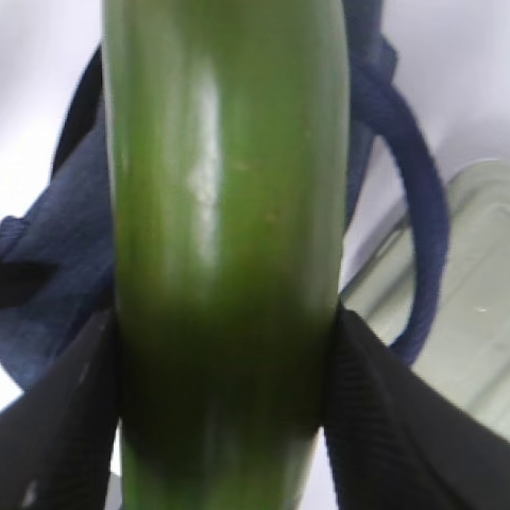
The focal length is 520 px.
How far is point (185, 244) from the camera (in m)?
0.088
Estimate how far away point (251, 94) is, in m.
0.080
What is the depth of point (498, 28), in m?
0.314
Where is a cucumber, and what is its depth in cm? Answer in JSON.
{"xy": [227, 89], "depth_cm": 8.0}
